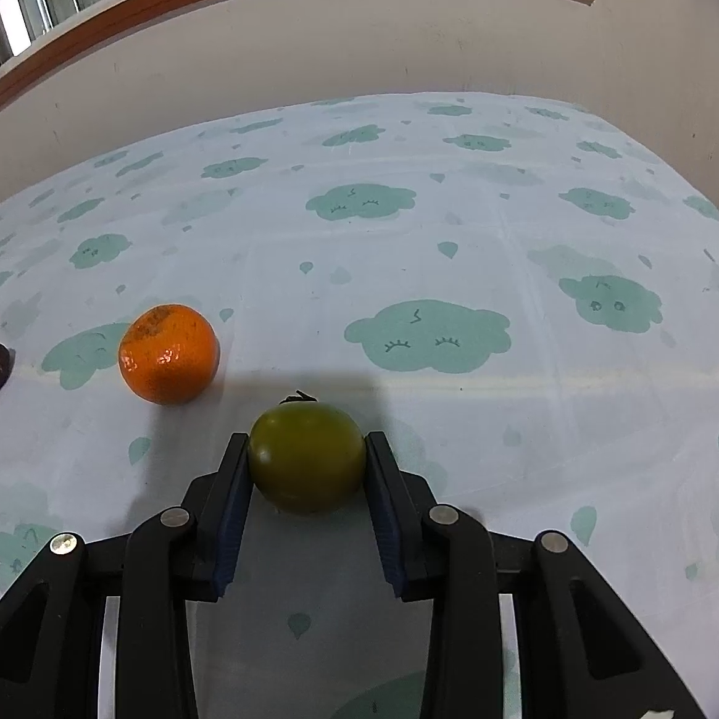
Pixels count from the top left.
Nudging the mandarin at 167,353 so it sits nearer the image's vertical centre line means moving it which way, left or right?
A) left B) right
B
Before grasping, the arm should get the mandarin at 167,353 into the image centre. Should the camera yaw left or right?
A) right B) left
B
